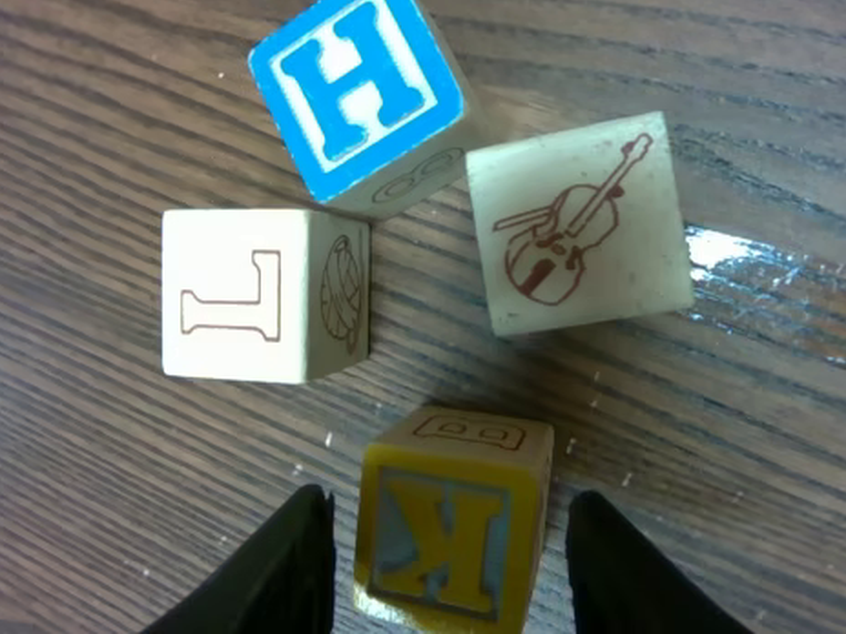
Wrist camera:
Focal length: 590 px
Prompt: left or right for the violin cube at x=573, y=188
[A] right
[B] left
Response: A

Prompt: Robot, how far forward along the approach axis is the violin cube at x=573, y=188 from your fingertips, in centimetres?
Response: 1.7 cm.

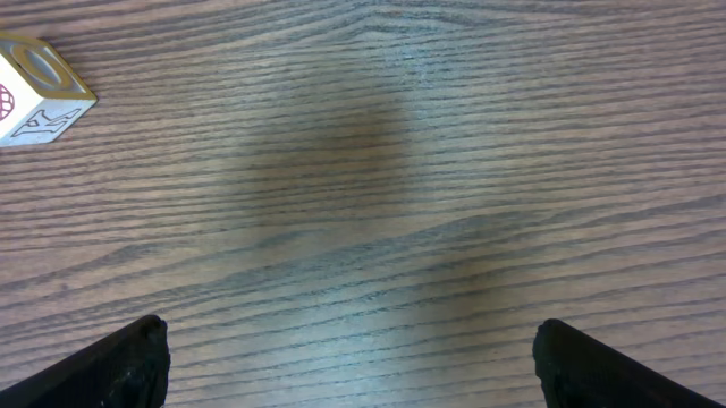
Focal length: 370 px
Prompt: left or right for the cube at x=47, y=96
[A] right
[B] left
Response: B

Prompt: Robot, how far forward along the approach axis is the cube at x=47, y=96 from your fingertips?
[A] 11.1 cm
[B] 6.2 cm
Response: B

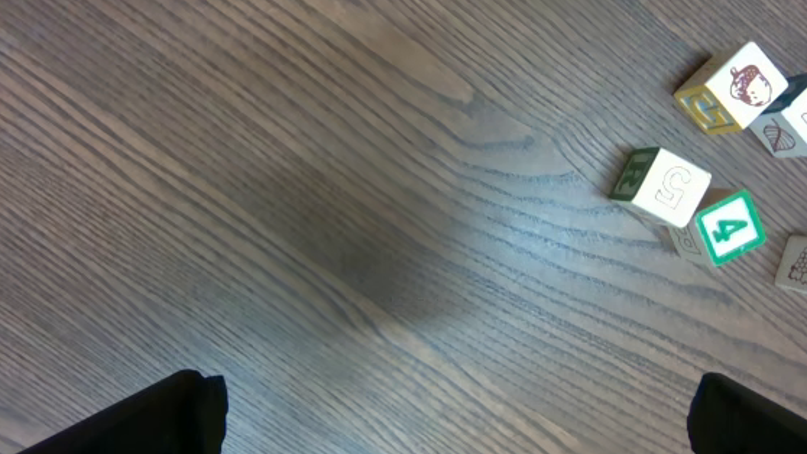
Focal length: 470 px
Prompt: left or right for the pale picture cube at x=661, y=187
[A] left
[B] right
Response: B

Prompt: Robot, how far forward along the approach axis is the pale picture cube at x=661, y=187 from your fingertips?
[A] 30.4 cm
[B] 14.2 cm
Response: B

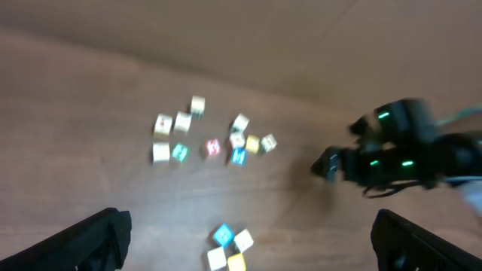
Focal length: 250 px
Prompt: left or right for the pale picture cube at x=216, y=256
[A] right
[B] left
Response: B

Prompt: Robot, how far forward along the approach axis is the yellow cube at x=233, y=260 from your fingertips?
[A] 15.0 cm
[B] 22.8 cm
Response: B

